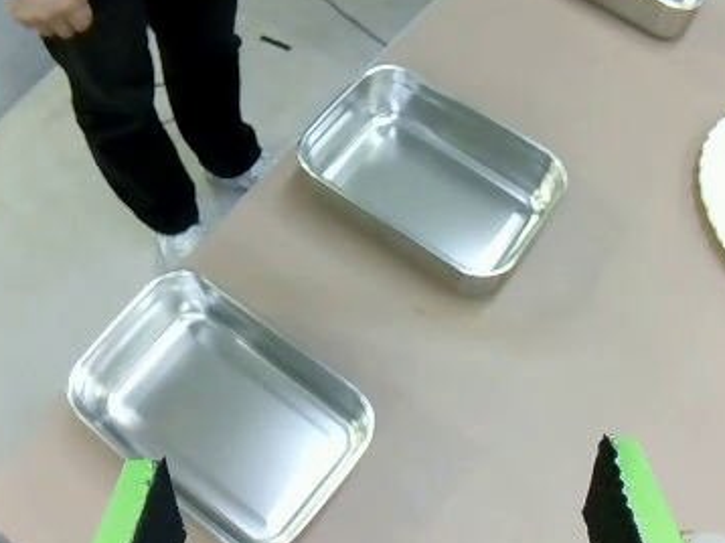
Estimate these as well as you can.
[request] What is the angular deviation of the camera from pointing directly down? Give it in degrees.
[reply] 26 deg.
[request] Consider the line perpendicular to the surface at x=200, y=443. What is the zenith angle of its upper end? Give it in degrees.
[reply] 1 deg.
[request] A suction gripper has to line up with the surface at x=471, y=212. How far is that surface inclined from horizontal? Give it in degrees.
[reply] 1 deg.
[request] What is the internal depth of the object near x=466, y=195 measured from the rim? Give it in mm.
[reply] 51mm.
